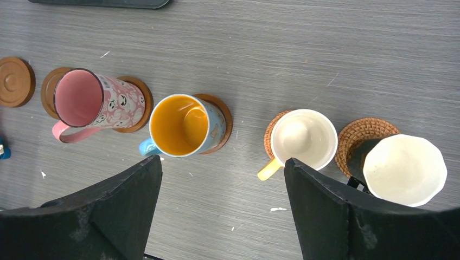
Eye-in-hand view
Q1. How far to the left or right of where the gripper is pointing is the cream mug near (304, 140), in inches?
A1. Right: 4.4 inches.

Q2. Could you estimate how far the cream mug near (304, 140) is from the camera, in inches?
A2. Around 12.9 inches.

Q3. If the hand keeps moving straight where it points, how far until the fingertips are level with the white mug near (404, 170), in inches?
A3. Around 2.6 inches.

Q4. What's the sideways correction so the jaws line up with the white mug near (404, 170), in inches?
A4. Right: 8.8 inches.

